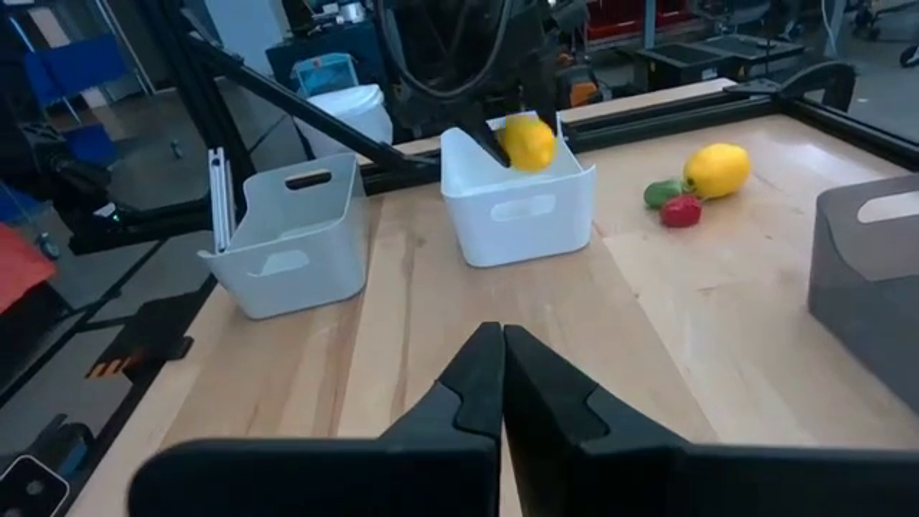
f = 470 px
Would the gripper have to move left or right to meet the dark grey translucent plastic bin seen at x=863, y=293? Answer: right
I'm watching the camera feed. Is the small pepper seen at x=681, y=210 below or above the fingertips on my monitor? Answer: above
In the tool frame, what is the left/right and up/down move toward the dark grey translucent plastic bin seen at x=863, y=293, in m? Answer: right: 0.223 m, then down: 0.057 m
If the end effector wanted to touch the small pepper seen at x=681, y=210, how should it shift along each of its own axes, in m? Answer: right: 0.193 m, then down: 0.052 m, then forward: 0.326 m
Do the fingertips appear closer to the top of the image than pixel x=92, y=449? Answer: yep
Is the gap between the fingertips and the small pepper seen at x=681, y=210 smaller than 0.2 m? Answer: nope
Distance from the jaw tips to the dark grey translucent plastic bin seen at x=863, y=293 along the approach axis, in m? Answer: 0.149 m
